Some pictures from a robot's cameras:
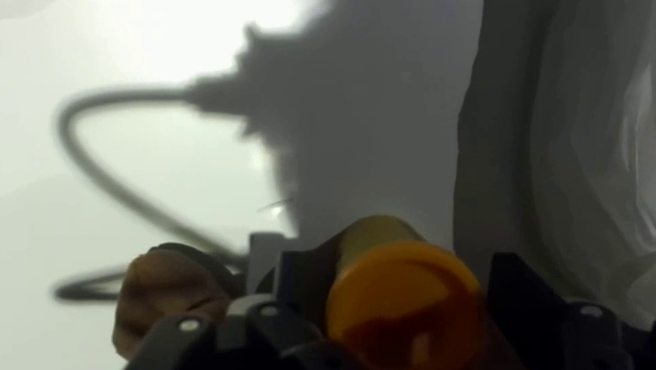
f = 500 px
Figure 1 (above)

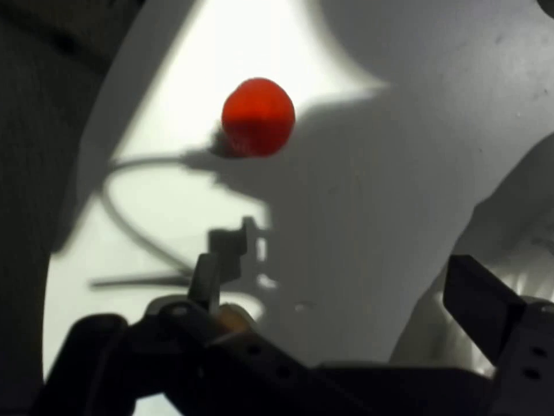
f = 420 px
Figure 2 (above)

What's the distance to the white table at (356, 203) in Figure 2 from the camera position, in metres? Roughly 0.291 m.
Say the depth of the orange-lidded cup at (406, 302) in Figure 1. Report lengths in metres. Roughly 0.152 m.
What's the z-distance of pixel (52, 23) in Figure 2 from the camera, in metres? Roughly 0.987 m.
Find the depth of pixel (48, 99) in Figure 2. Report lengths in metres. Roughly 1.029 m.
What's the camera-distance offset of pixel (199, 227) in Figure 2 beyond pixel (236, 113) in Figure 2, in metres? Roughly 0.058 m.
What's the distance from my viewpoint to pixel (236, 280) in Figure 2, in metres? Roughly 0.302 m.
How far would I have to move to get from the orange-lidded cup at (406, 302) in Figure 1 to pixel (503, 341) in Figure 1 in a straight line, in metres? Roughly 0.036 m.
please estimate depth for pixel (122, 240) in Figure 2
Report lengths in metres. Roughly 0.292 m.
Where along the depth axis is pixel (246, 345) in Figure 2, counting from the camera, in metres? Roughly 0.093 m.
